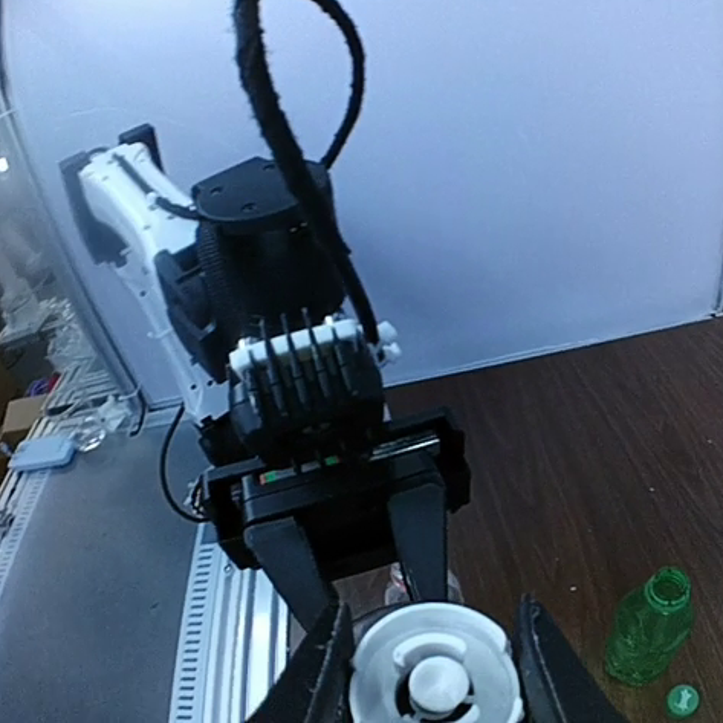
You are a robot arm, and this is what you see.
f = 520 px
1. Would you agree or disagree with calling it a mistake to say the green bottle seen at (654, 616) is left of the gripper from the camera's view?
Agree
2. Would a gripper starting at the left edge of the image have less or more risk of hitting the green bottle seen at (654, 616) than one at the right edge?
Less
3. If the green cap seen at (682, 699) were knocked directly away from the white cap seen at (437, 680), would it slide toward the right or left edge of the picture?
Right
4. Asked which side of the white cap seen at (437, 680) the green cap seen at (682, 699) is on, which answer would be the truth, left or right?
Right
